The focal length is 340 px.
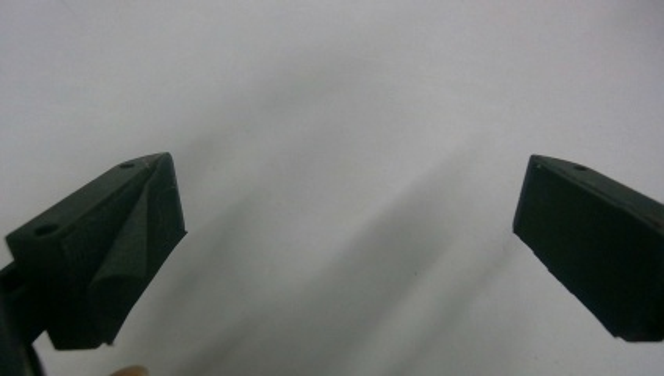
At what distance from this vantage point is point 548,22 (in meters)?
0.154

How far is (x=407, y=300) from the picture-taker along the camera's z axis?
112mm

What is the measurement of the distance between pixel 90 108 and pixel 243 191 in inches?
2.31

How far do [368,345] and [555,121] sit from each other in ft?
0.383

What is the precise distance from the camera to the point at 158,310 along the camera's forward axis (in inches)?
3.94

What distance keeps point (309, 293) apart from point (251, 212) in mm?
32

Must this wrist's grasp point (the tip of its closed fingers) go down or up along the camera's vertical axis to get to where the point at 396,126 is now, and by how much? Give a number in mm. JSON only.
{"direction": "up", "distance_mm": 19}

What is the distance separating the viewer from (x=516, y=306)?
0.116m

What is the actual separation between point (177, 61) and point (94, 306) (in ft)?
0.305

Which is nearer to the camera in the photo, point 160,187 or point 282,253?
point 160,187

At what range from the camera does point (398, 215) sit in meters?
0.119

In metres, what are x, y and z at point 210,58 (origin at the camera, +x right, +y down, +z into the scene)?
(-0.045, -0.048, 0.124)

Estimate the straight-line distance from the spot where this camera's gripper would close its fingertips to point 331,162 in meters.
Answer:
0.015

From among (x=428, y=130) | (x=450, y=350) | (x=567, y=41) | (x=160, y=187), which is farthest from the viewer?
(x=567, y=41)

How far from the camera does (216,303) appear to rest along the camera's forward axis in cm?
10.3

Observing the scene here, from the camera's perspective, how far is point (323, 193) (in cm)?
11.7

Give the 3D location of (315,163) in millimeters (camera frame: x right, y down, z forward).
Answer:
(-6, -9, 120)

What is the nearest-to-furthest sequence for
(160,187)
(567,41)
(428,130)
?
1. (160,187)
2. (428,130)
3. (567,41)

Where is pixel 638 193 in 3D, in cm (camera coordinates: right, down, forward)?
(6.3, 0.1, 7.0)

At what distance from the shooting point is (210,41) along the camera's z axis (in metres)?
0.126

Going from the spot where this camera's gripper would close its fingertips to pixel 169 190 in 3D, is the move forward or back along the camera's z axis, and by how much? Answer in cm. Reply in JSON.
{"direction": "back", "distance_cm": 2.5}

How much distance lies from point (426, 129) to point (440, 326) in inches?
2.78

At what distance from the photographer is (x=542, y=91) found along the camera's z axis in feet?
0.470

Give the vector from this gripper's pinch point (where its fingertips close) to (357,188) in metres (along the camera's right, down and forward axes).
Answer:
(0.004, 0.005, 0.012)

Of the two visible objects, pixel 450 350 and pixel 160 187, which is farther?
pixel 450 350

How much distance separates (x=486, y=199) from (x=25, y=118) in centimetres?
15.9

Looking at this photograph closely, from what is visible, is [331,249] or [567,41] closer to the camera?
[331,249]
